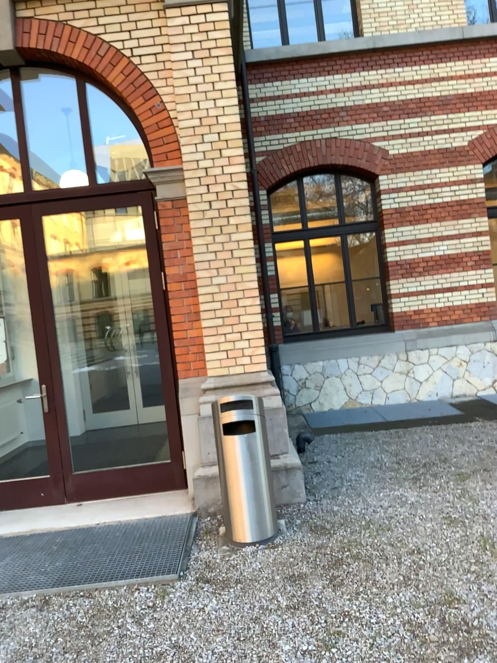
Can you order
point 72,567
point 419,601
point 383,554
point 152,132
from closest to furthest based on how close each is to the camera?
point 419,601, point 383,554, point 72,567, point 152,132

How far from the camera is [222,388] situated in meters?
4.62

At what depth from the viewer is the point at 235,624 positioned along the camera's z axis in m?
2.87

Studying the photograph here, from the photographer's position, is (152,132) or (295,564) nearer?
(295,564)

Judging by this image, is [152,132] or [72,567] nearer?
[72,567]

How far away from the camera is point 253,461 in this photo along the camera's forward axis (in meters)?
3.90

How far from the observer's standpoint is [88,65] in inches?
185

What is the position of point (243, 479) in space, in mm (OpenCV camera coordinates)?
(-28, 1072, 3830)

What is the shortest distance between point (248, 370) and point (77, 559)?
1906mm

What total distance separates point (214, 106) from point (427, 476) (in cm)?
357

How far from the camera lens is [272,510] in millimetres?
4012

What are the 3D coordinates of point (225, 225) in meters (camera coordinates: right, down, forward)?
(-0.19, -0.83, 4.63)

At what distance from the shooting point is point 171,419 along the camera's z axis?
500cm

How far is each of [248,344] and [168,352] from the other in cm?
76

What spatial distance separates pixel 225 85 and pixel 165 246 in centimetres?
143

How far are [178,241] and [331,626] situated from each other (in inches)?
125

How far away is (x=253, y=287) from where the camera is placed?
4.69m

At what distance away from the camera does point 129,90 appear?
477 cm

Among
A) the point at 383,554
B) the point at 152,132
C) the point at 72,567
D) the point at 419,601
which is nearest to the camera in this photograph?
the point at 419,601

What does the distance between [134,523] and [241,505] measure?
102 cm

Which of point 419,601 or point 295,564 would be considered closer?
point 419,601

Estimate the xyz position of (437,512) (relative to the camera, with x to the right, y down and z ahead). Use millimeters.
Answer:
(1354, 1342, 3939)

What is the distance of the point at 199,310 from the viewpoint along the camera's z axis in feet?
15.5
